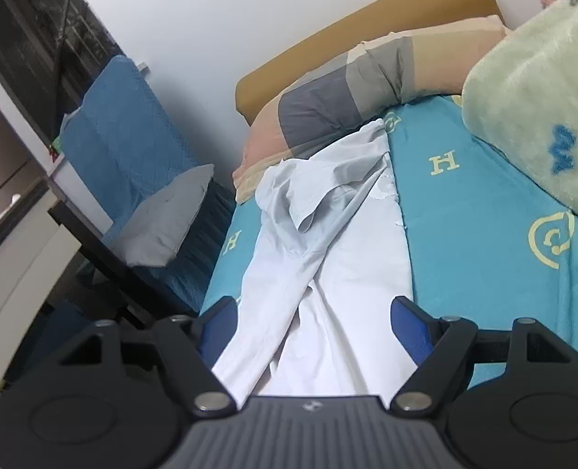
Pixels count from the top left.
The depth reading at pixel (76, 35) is 114.0 cm.
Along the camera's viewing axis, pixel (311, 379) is 30.2 cm out.
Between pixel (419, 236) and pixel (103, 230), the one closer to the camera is pixel (419, 236).
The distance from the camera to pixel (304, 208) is 45.2 cm.
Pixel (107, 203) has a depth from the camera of 148.7 cm.
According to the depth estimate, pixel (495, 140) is 34.7 cm from the camera.
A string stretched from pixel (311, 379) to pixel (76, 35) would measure 166.1 cm.
